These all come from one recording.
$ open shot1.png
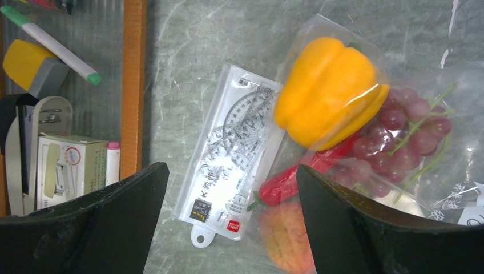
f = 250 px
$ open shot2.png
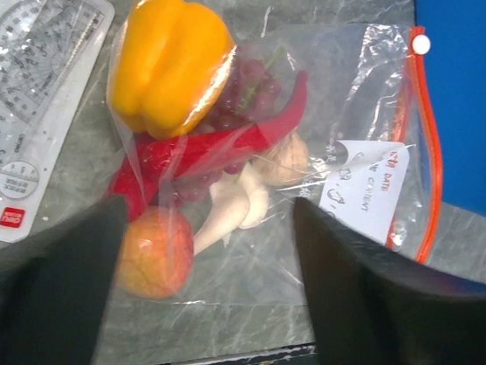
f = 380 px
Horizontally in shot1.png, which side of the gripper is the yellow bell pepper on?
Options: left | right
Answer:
right
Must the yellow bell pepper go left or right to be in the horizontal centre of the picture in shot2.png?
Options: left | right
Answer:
right
